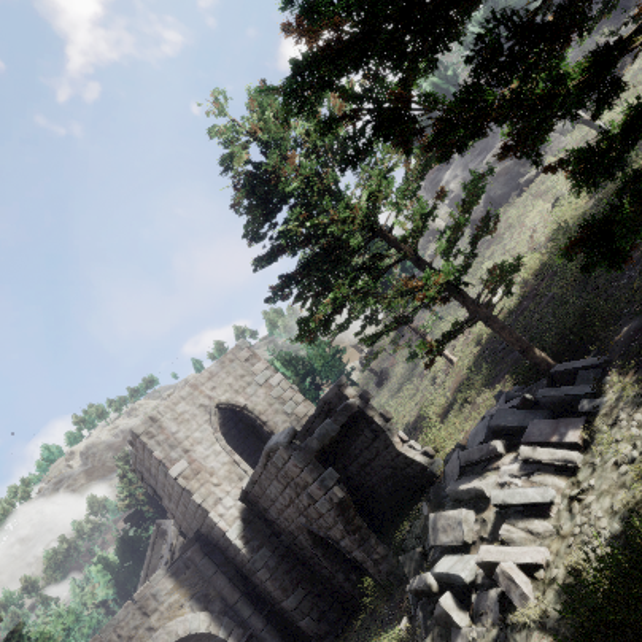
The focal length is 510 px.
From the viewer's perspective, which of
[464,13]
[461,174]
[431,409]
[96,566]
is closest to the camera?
[464,13]

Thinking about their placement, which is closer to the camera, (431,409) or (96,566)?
(431,409)

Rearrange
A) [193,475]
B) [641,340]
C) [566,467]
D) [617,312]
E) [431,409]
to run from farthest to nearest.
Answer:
[431,409] > [193,475] > [617,312] > [641,340] > [566,467]

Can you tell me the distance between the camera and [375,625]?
1390 centimetres

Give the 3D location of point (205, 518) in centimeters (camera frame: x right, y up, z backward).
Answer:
(-418, -702, -1842)

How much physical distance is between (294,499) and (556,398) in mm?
8100

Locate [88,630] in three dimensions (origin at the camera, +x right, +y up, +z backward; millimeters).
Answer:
(-23808, -31212, -52220)

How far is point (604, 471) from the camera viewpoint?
28.0ft

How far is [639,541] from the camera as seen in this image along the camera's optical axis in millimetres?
6408

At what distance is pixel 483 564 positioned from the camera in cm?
915

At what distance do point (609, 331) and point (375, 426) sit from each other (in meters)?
7.40

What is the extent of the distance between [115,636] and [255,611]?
15.7 ft

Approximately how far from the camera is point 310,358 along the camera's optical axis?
65.8m

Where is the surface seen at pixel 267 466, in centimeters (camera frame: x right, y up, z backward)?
(-163, -425, -1527)

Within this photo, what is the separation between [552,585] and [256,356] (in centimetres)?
1537

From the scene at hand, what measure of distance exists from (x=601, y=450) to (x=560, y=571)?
212 cm

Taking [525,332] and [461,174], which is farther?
[461,174]

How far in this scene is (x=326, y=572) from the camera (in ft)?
55.3

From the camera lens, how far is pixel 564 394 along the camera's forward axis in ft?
34.7

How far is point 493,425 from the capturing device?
37.0ft

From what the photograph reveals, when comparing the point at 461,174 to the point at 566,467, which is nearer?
the point at 566,467

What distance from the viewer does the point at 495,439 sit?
38.2 feet

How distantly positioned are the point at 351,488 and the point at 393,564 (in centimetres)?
582
